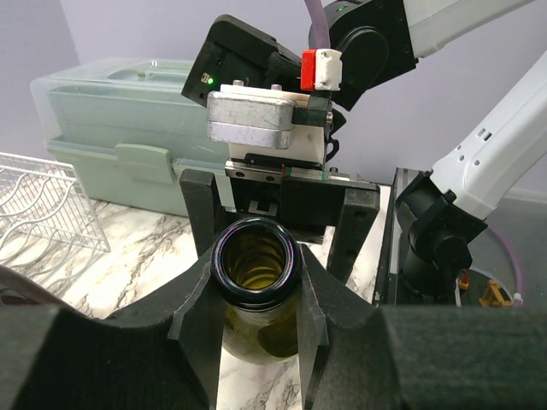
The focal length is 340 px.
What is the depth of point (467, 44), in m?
0.537
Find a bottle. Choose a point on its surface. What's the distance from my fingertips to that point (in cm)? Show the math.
Where the fingertips would meet: pixel (261, 251), depth ≈ 14.9 cm
Bottle: pixel (255, 256), depth ≈ 12.8 cm
Forward = object depth - fingertip depth = 12.8 - 14.9 = -2.1 cm
Right of the fingertips ≈ -0.1 cm
Down from the fingertips ≈ -0.1 cm
Distance = √(forward² + right² + down²) = √((-2.1)² + (-0.1)² + (-0.1)²) = 2.1 cm
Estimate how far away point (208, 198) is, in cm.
21.4
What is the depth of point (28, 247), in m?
0.515
